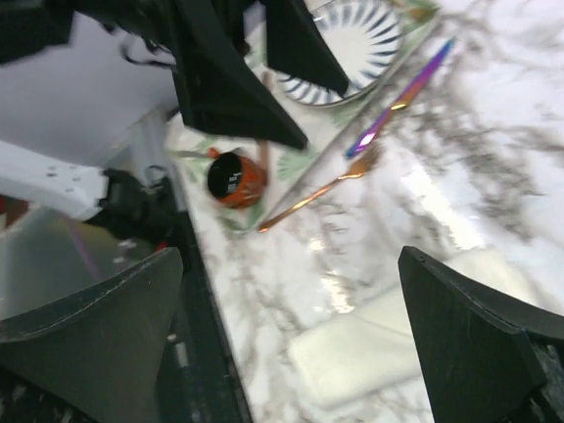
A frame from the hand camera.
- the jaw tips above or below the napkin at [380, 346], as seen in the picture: above
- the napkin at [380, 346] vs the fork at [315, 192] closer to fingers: the napkin
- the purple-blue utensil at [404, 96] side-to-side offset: right 5.7 inches
